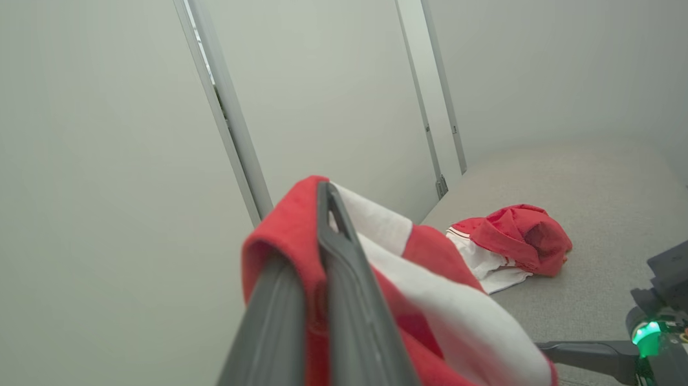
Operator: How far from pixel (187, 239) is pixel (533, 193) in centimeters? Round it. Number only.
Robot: 80
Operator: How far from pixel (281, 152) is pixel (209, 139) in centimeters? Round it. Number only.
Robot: 19
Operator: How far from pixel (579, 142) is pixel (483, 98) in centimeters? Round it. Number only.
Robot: 36
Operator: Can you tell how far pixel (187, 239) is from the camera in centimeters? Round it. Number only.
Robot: 61
